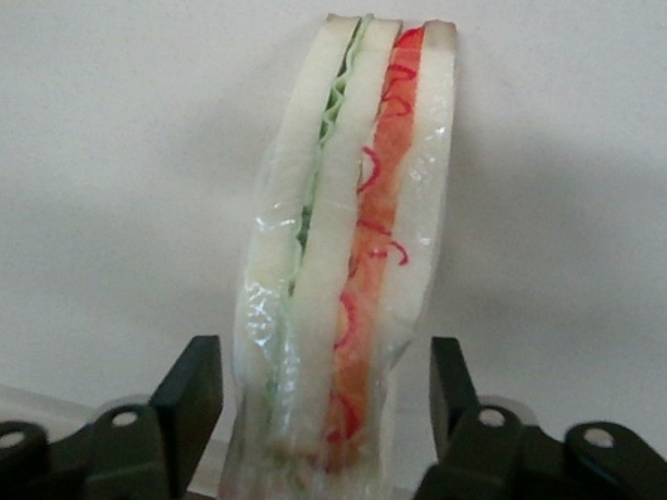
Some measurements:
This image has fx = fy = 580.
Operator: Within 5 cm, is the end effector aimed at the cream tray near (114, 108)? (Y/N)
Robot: N.
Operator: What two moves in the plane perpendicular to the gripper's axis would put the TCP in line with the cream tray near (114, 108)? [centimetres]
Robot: left: 8.3, up: 6.8
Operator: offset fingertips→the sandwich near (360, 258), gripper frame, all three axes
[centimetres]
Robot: right: 0.9, up: 3.6, back: 1.8
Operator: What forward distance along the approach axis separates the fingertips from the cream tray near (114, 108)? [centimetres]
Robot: 6.4
